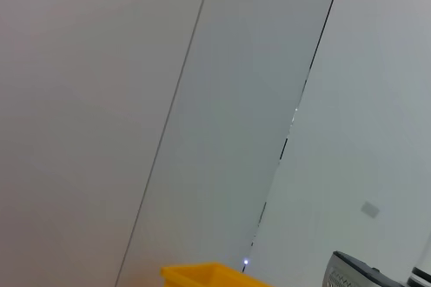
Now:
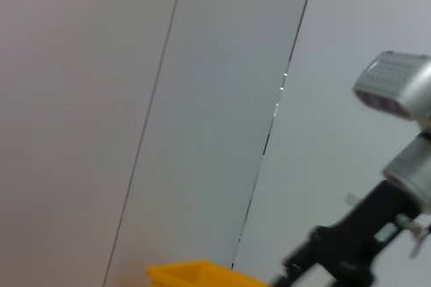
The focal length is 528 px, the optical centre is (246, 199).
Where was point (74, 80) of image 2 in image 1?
[100, 74]
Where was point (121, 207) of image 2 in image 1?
[138, 204]
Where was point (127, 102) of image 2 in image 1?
[151, 99]
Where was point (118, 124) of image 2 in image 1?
[141, 121]
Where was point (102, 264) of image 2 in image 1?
[116, 261]
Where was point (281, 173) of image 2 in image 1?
[298, 178]
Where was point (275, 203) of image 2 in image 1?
[291, 208]
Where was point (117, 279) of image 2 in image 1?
[130, 277]
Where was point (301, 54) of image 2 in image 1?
[324, 59]
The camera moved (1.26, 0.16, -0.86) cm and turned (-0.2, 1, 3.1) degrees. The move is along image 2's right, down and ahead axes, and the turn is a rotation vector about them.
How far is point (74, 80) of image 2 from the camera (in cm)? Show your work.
In image 1: (100, 74)
Lens distortion: small
Corrected for the turn = (100, 74) rotated by (0.2, -1, -3.1) degrees = (83, 80)
Parallax in x = 83 - 74 = 9 px, too small to triangulate
Depth ≈ 54.4 cm
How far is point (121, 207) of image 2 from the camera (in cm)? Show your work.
In image 1: (138, 204)
Lens distortion: small
Corrected for the turn = (138, 204) rotated by (0.2, -1, -3.1) degrees = (129, 208)
Parallax in x = 129 - 121 = 8 px, too small to triangulate
Depth ≈ 66.8 cm
